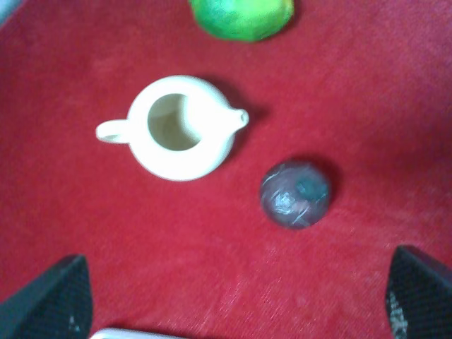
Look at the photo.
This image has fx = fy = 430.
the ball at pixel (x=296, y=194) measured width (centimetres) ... 5.6
